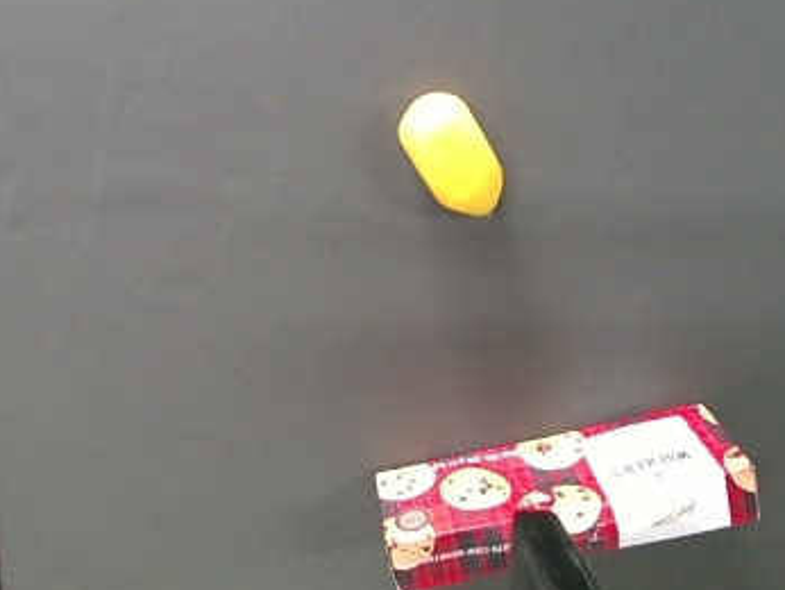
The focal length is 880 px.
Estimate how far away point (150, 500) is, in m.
0.641
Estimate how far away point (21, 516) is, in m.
0.651
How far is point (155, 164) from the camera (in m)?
0.583
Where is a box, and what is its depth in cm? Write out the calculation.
Position in the image: (652, 477)
Opposite edges: (385, 532), (747, 457)
Size in pixels = sqrt((747 - 385)^2 + (532 - 457)^2) = 370 px
Actual size ≈ 25.3 cm
Distance = focal length * actual size / size in pixels = 880 * 25.3 / 370 = 60.2 cm
